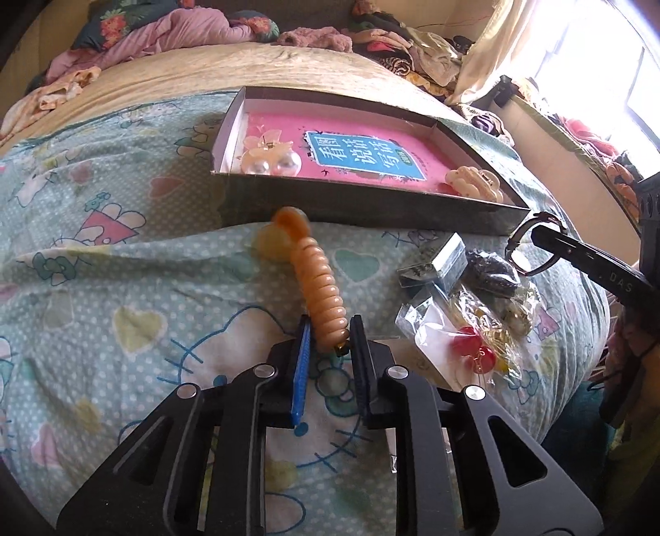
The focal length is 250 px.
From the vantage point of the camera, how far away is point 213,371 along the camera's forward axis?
0.10 m

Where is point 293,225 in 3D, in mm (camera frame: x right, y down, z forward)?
(-18, -19, 126)

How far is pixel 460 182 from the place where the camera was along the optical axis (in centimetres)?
24.2

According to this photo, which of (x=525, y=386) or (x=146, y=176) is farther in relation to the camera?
(x=146, y=176)

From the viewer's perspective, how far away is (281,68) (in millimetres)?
499

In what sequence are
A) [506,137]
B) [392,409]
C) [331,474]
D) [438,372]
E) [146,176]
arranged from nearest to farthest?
1. [392,409]
2. [331,474]
3. [438,372]
4. [146,176]
5. [506,137]

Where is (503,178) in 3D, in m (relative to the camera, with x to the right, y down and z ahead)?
(0.211, -0.103, 0.245)

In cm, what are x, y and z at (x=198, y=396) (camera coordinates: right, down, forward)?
(-4.0, 4.1, 6.2)

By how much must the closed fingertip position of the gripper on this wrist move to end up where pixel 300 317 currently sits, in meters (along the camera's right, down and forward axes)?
(-0.015, -0.007, -0.003)

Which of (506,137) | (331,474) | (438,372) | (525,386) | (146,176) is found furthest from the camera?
(506,137)

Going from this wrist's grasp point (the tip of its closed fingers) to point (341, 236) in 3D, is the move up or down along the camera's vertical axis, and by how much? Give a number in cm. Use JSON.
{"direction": "up", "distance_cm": 5.2}

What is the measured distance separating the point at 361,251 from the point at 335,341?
6.8 cm

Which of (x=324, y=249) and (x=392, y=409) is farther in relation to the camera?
(x=324, y=249)

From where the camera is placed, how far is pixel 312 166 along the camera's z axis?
21.2 centimetres

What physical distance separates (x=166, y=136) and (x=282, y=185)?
18.2cm

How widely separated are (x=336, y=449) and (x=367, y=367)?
5.4 cm

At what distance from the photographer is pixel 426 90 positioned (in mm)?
1341

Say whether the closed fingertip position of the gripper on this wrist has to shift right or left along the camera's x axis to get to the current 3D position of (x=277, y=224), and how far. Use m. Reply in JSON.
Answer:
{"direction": "left", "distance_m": 0.027}

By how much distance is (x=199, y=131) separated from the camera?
0.22 m

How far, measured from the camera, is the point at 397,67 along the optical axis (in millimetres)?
1192

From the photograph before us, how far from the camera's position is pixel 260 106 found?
0.903 ft

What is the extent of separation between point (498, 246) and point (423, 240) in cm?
11.2

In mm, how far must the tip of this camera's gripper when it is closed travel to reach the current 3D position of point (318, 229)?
62

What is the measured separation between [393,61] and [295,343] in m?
1.72

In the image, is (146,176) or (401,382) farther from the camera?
(146,176)

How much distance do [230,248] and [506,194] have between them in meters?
0.30

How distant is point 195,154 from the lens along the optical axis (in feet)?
0.63
